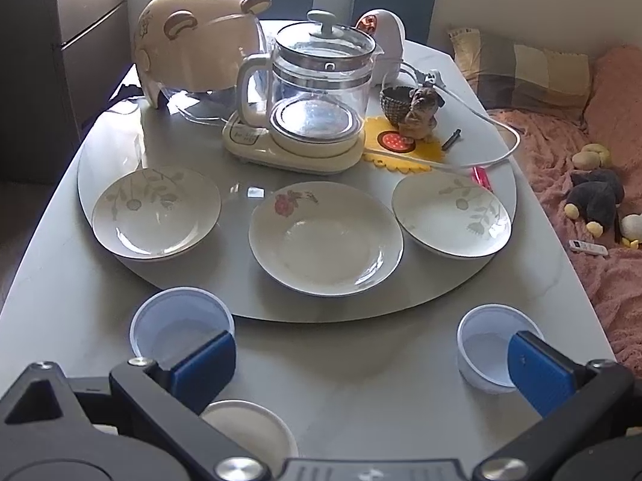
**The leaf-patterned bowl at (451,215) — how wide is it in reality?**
18.4 cm

